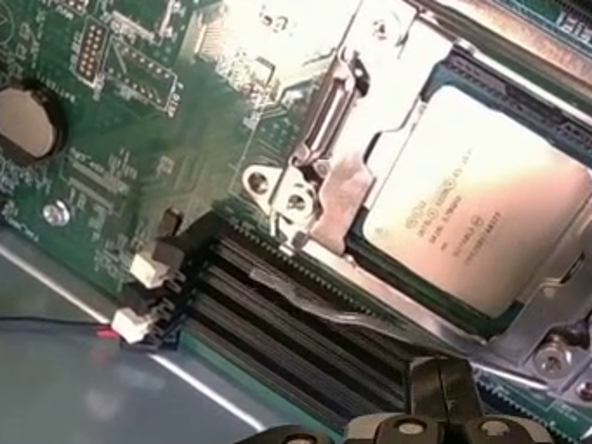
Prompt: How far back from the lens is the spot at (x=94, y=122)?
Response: Looks like 19.0 centimeters.

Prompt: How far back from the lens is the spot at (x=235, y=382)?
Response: Looks like 20.2 centimeters.

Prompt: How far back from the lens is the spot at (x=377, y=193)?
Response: Looks like 15.3 centimeters.

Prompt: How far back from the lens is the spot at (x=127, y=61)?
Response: Looks like 17.8 centimeters.

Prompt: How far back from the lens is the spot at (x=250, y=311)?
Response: Looks like 18.8 centimeters.

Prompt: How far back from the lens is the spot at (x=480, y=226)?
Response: Looks like 14.4 centimeters.

